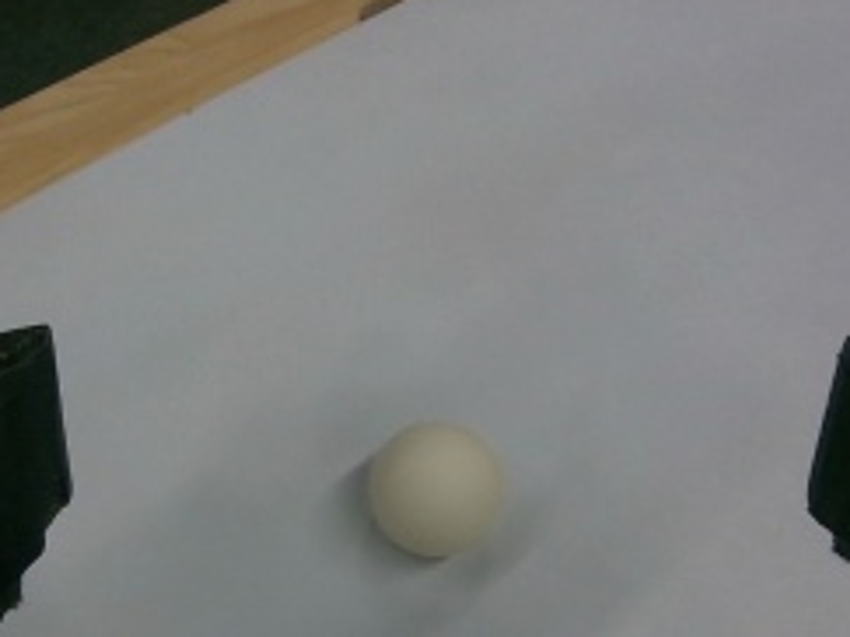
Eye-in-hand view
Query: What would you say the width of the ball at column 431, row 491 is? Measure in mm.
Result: It measures about 42 millimetres.
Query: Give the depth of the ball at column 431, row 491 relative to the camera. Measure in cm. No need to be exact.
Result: The camera is 21 centimetres from the ball at column 431, row 491.
